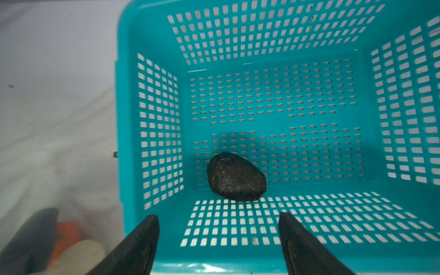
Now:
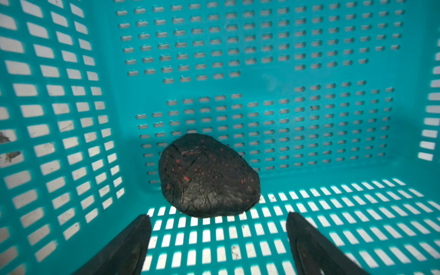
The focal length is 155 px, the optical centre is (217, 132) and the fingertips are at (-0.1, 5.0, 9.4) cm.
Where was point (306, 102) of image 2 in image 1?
[297, 136]
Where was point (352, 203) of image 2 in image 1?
[342, 210]
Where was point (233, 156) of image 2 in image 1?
[249, 164]
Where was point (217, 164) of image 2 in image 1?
[240, 166]
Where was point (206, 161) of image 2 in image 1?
[234, 164]
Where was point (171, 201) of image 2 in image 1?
[214, 187]
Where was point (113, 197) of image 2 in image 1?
[177, 188]
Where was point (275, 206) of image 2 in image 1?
[279, 203]
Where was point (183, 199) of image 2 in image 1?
[221, 185]
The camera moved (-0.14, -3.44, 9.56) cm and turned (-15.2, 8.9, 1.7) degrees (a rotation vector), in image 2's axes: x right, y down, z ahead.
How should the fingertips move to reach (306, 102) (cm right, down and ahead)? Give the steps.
Match in image 1: (297, 136)
Lens distortion: small
With the camera's turn undone = (297, 136) rotated by (15.2, -8.9, -1.7) degrees = (270, 93)
Disparity in x = 270 − 306 = -36 px
Pixels from centre = 270 − 217 = 53 px
Depth = (focal length × move right − pixels from centre × move ahead) ÷ disparity = (155 × (-0.14) − 53 × 9.56) ÷ (-36) = (-21.7 − 506.68) ÷ (-36) = -528.38 ÷ (-36) = 14.7 cm
Right of the camera ≈ 8.5 cm
Down from the camera ≈ -2.7 cm
From the fingertips = (right, down, depth) − fingertips = (8.5, -2.7, 14.7) − (-0.1, 5.0, 9.4) = (8.6, -7.7, 5.3) cm
Between the fingers? no
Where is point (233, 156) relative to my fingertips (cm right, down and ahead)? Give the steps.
Match in image 1: (249, 164)
Lens distortion: small
With the camera's turn undone = (249, 164) rotated by (15.2, -8.9, -1.7) degrees = (224, 122)
Disparity in y = 122 − 156 = -34 px
Pixels from centre = 122 − 132 = -10 px
Depth = (focal length × move down − pixels from centre × move ahead) ÷ disparity = (155 × (-3.44) − (-10) × 9.56) ÷ (-34) = (-533.2 − (-95.6)) ÷ (-34) = -437.6 ÷ (-34) = 12.9 cm
Right of the camera = (x − centre x) × depth ÷ focal length = (233 − 217) × 12.9 ÷ 155 = 1.3 cm
Down from the camera = (y − centre y) × depth ÷ focal length = (156 − 132) × 12.9 ÷ 155 = 2.0 cm
From the fingertips = (right, down, depth) − fingertips = (1.3, 2.0, 12.9) − (-0.1, 5.0, 9.4) = (1.4, -3.0, 3.5) cm
Between the fingers? no
